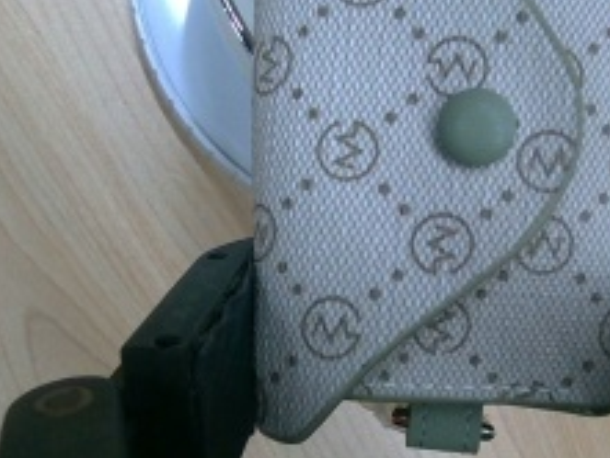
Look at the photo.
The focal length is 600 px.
Question: Is the separation between the spot at column 481, row 158 and the camera under 0.17 meters?
Answer: Yes.

Question: Please compute the straight-line distance between the spot at column 175, row 75 and the grey cloth pouch at column 454, row 158. Measure in m.
Answer: 0.138 meters.

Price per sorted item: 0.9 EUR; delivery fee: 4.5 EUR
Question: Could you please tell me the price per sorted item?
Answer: The price per sorted item is 0.9 EUR.

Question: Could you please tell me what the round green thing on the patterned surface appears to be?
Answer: A snap button or stud

Question: Please tell me the depth of the spot at column 175, row 75 as seen from the camera. Measure in m.
Answer: 0.197 meters.

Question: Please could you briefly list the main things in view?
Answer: Patterned pouch or bag, dark gripper, pale round object, wood-look surface

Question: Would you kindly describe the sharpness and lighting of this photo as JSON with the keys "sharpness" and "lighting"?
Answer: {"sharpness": "slightly soft", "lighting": "adequate"}

